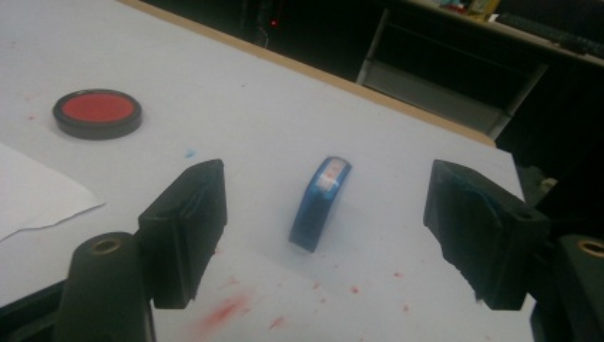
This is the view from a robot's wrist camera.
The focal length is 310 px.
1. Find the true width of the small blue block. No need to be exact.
0.02 metres
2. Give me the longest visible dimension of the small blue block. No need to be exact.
0.07 metres
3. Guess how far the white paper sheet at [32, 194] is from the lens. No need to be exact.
0.21 metres
